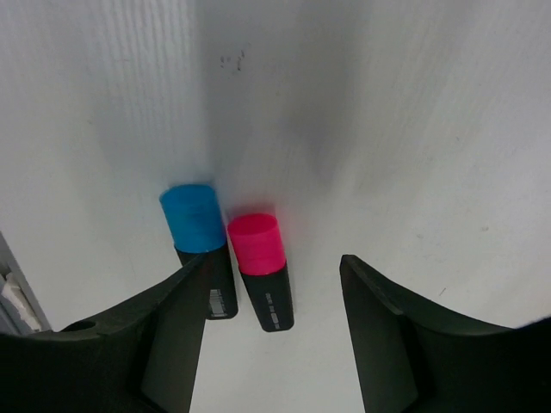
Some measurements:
- Would you say my fingertips are to the left of the blue-capped marker at (190, 206)? (yes/no)
= No.
- the spot where the pink-capped marker at (255, 236) is: what camera-relative move (left/right, up/down, forward/back) gets the blue-capped marker at (190, 206) there? Report lengths in cm. Use signs: + is right and down and forward.
= 2.8, 1.5, 1.3
